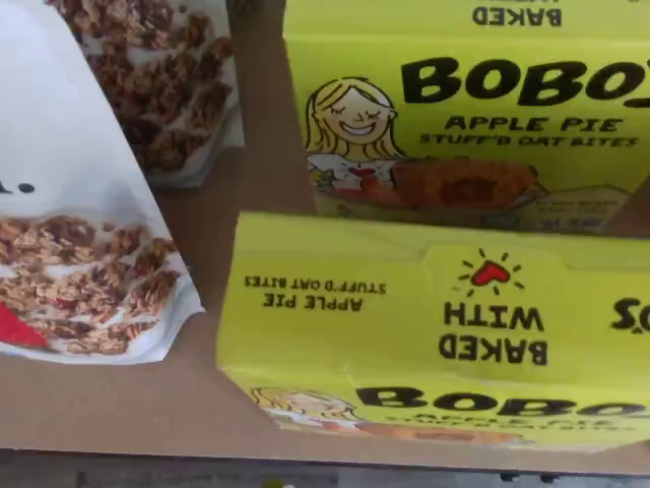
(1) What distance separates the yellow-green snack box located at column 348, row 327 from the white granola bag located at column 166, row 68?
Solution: roughly 17.0 centimeters
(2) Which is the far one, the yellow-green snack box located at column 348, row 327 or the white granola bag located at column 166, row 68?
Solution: the white granola bag
